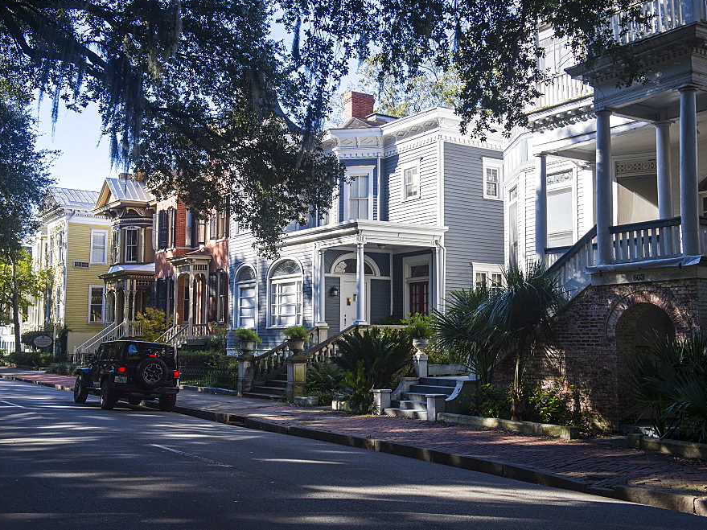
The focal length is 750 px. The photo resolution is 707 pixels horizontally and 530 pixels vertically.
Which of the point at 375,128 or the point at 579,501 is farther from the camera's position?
the point at 375,128

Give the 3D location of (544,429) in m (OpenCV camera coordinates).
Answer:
(3.49, 2.99, 13.64)

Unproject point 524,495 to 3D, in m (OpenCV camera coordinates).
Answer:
(2.04, 2.77, 8.98)

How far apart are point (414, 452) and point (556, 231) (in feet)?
31.5

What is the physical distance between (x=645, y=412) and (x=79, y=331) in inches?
1740

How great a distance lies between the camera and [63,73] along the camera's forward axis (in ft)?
44.2

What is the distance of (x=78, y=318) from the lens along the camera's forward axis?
52.1 meters

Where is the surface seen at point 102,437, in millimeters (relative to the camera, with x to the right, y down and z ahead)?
(-4421, 3033, 13363)

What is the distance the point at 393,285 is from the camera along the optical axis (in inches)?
1126

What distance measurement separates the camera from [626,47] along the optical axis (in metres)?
12.1

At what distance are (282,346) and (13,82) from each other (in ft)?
36.0

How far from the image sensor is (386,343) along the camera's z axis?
18.8m

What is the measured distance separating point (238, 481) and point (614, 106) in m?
10.4

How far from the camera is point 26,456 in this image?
36.1 feet

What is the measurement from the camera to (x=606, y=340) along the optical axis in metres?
14.0

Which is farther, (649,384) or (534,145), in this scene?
(534,145)

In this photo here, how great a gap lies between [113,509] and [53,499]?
897 millimetres

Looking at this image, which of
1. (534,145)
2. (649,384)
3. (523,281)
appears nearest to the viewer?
(649,384)

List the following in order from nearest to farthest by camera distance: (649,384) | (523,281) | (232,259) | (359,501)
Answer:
(359,501)
(649,384)
(523,281)
(232,259)

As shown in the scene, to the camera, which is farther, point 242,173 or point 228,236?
point 228,236

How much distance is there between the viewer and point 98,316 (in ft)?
172

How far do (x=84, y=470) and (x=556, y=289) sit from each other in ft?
31.4

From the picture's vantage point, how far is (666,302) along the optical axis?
43.0 ft
